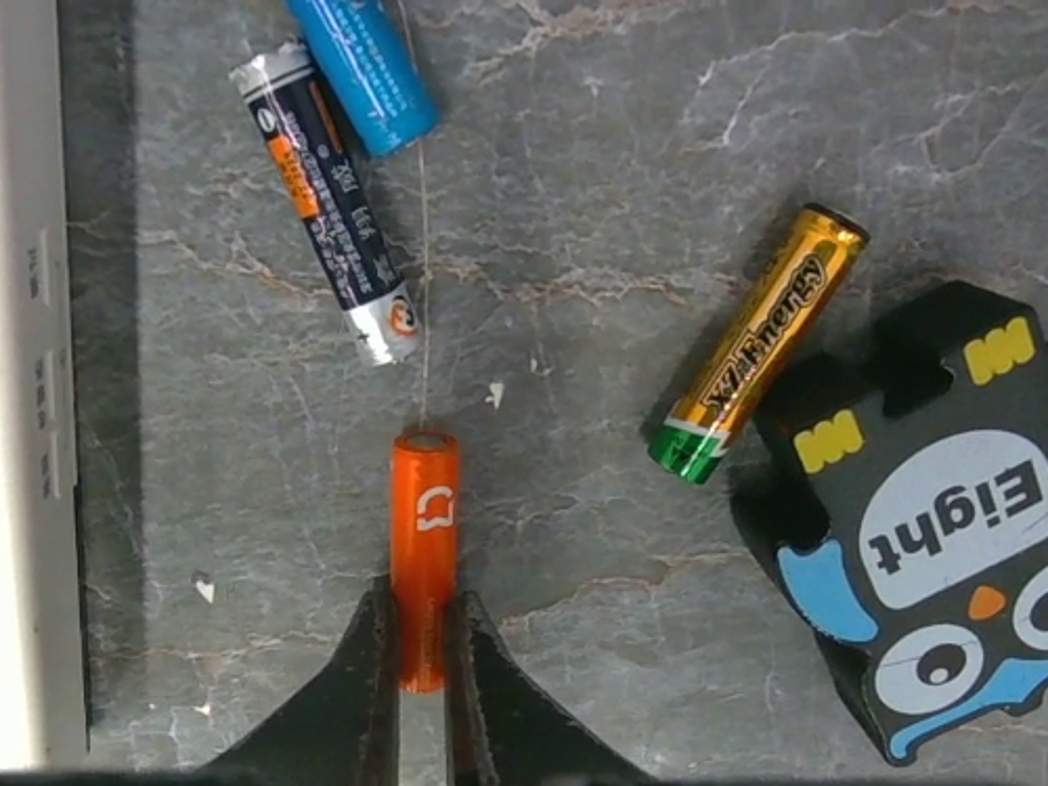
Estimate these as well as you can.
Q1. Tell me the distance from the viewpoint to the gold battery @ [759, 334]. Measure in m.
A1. About 0.13 m.

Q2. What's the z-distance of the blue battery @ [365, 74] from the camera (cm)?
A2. About 11 cm.

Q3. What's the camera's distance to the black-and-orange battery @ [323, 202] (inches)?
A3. About 5 in.

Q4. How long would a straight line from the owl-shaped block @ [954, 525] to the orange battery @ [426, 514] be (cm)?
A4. About 8 cm.

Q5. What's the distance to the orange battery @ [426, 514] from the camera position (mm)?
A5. About 137 mm.

